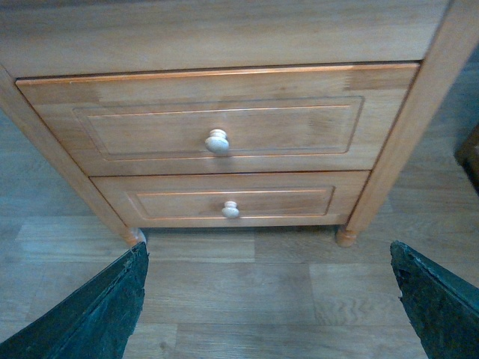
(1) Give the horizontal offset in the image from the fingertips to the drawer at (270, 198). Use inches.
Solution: Right: 1.4 inches.
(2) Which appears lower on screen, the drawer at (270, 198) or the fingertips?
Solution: The fingertips.
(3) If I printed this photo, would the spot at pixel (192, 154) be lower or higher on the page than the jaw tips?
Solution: Higher.
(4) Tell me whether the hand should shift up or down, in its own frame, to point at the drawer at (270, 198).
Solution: Down.
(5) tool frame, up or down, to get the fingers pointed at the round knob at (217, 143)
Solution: Down.
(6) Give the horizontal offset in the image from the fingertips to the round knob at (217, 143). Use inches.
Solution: Left: 1.3 inches.
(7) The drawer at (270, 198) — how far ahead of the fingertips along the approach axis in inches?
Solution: 11.1 inches.
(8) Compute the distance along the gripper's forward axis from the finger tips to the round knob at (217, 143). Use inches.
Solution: 8.4 inches.
